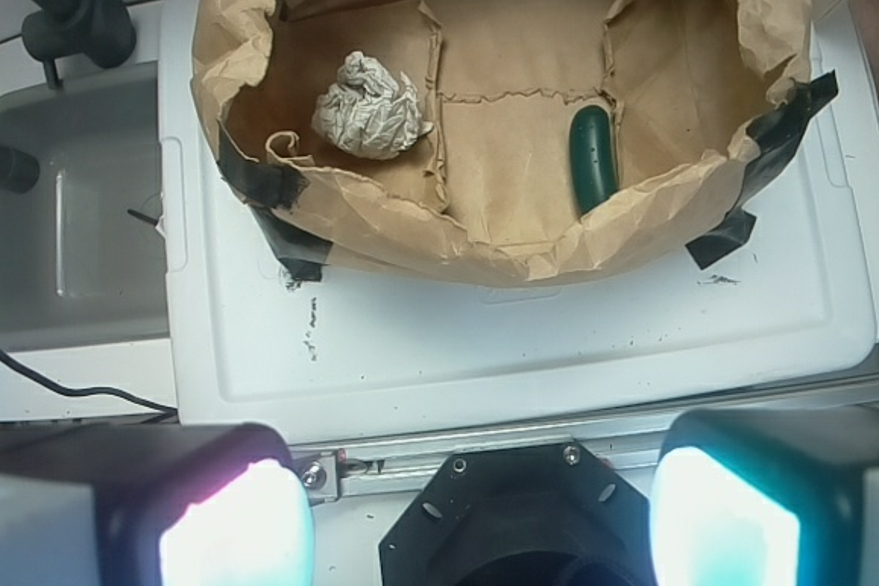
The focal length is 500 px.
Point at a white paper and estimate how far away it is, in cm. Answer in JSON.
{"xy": [369, 105], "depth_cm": 25.6}
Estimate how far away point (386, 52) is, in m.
0.29
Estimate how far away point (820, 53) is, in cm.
29.4
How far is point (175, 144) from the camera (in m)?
0.30
